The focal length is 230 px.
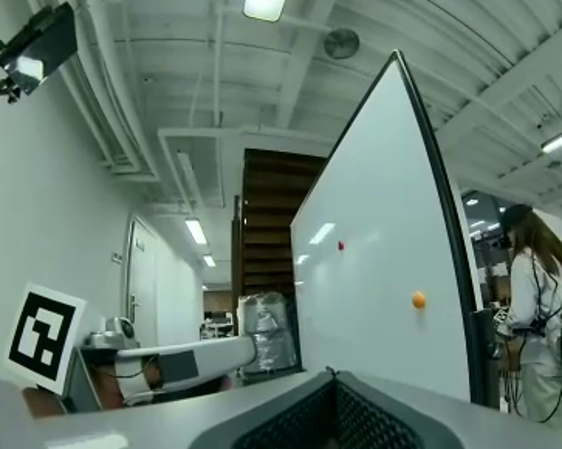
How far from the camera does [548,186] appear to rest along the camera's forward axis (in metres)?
2.442

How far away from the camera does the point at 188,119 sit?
213.6 centimetres

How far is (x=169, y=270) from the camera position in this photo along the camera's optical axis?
3942 mm

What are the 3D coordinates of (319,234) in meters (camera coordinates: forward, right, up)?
(0.951, 0.157, -0.040)

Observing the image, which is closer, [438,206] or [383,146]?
[438,206]

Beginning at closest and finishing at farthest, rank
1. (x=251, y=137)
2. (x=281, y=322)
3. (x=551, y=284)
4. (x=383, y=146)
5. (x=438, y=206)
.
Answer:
(x=438, y=206)
(x=383, y=146)
(x=551, y=284)
(x=251, y=137)
(x=281, y=322)

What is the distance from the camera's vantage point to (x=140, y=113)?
6.084ft

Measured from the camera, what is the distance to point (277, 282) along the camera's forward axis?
3576mm

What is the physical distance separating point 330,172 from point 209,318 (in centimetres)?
425.4

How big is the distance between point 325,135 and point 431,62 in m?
1.094

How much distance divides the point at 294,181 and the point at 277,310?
1.479m

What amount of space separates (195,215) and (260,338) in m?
2.061

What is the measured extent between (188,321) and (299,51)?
14.241ft

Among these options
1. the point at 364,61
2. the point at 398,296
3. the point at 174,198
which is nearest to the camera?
the point at 398,296

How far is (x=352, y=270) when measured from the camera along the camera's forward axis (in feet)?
2.103

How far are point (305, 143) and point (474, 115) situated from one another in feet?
5.358

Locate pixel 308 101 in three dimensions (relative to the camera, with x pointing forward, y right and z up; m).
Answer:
(1.955, 0.207, 1.077)

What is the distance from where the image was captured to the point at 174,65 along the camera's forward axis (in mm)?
1611

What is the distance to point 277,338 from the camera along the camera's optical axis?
2.466 m

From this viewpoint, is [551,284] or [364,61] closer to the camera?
[551,284]

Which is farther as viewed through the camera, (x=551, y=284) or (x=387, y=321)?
(x=551, y=284)

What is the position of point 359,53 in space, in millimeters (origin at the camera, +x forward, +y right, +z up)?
(1480, 508, 1273)

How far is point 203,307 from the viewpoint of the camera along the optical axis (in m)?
4.266
